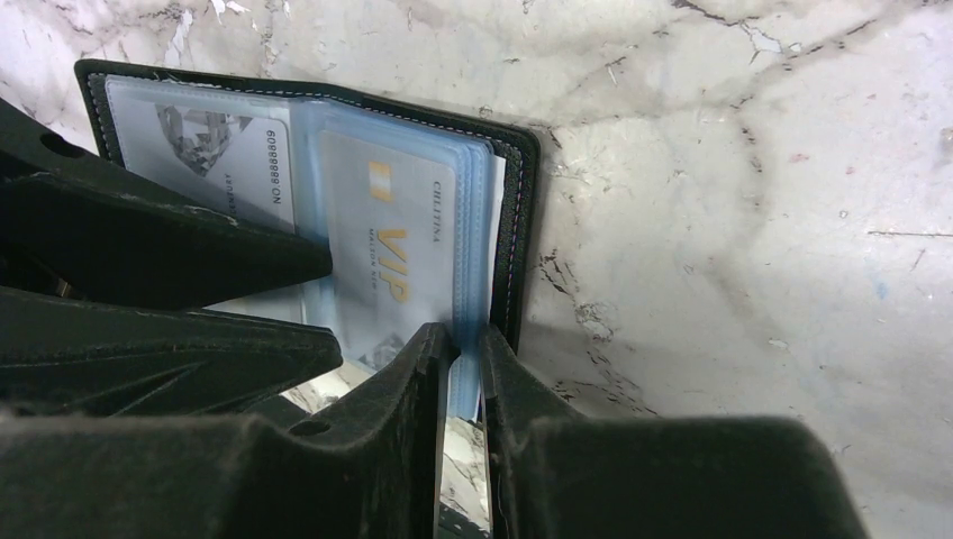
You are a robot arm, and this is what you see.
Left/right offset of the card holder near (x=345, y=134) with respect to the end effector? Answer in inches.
For the card holder near (x=345, y=134): 1.3 in left.

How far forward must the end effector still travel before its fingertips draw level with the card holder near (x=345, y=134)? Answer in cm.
Estimated 4.2 cm.

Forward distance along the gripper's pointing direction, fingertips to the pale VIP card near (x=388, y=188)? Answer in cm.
2.9 cm forward.

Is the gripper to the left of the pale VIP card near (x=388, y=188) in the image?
No

